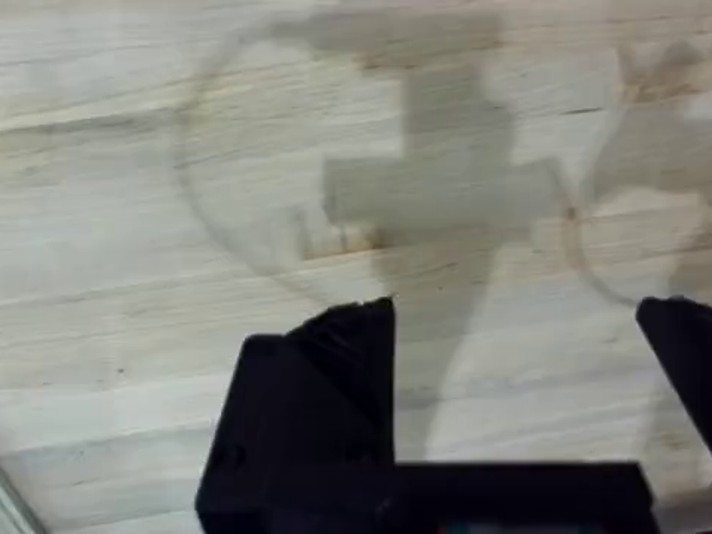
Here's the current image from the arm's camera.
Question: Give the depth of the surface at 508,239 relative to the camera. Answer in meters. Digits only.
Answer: 0.464

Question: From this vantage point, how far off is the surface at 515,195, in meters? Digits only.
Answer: 0.454

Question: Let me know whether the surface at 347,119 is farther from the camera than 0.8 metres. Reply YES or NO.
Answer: NO

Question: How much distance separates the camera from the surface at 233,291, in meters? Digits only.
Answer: 0.477

